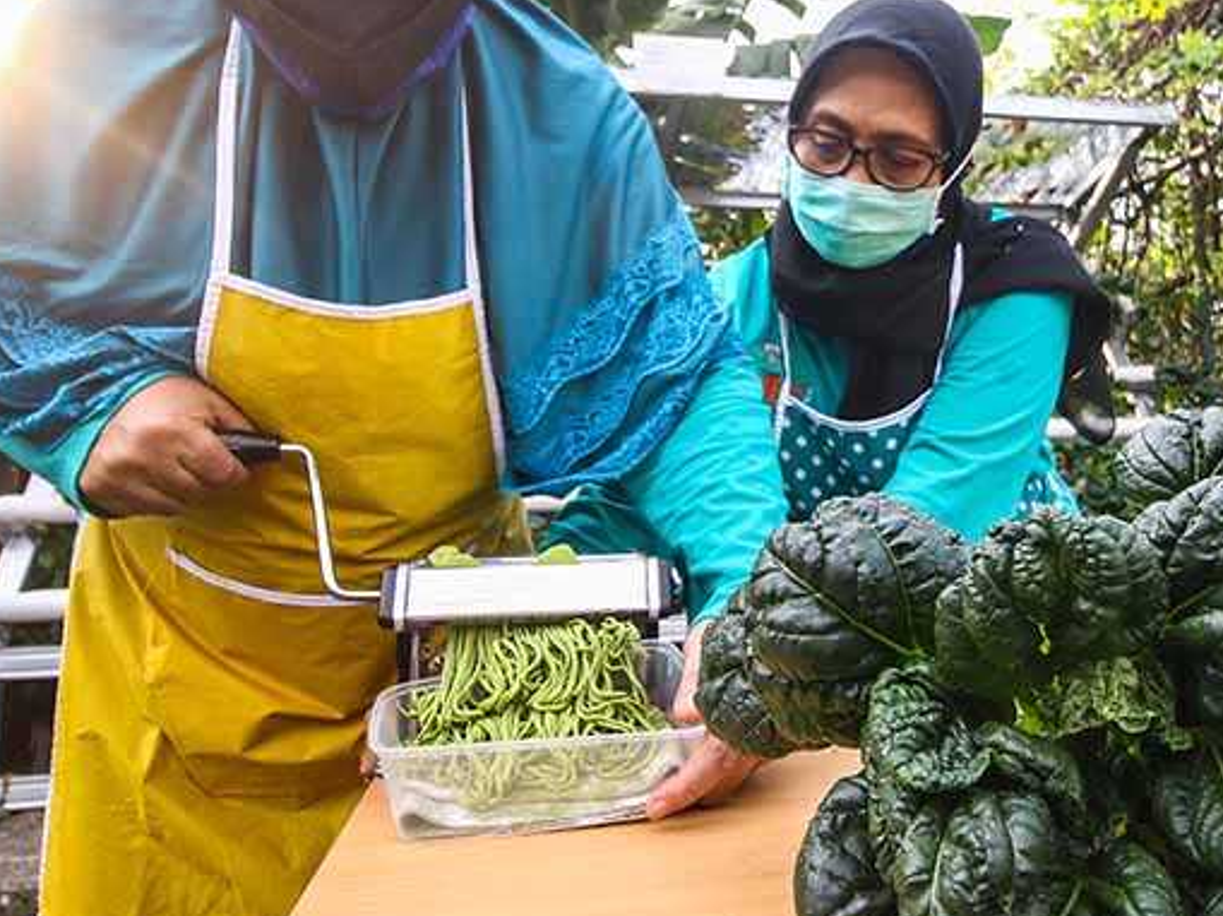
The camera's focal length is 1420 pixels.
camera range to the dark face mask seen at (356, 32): 38.6 inches
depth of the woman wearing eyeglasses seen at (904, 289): 55.4 inches
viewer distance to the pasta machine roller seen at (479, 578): 33.6 inches
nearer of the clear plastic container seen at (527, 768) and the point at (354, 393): The clear plastic container seen at (527, 768)
